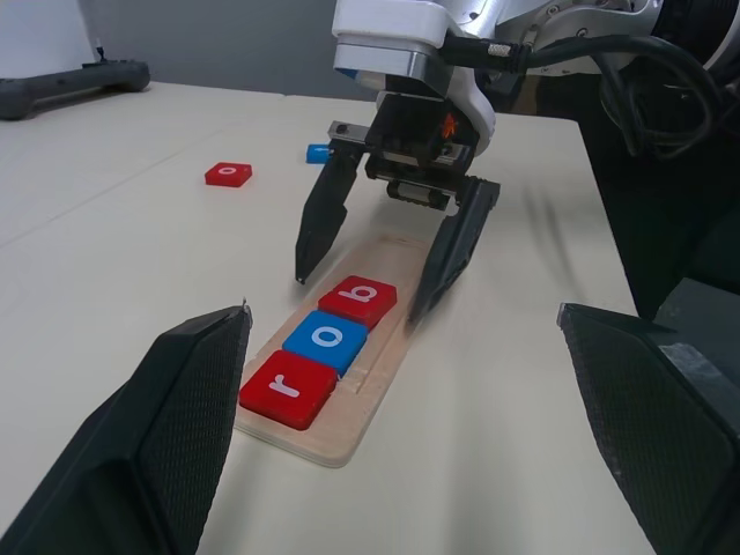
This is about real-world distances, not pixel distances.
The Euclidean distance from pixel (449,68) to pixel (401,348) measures 5.2 inches.
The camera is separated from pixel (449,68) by 7.8 inches.
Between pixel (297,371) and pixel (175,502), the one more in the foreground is pixel (175,502).
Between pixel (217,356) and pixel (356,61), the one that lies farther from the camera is pixel (356,61).
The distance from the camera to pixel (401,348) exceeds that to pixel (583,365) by 5.7 inches.
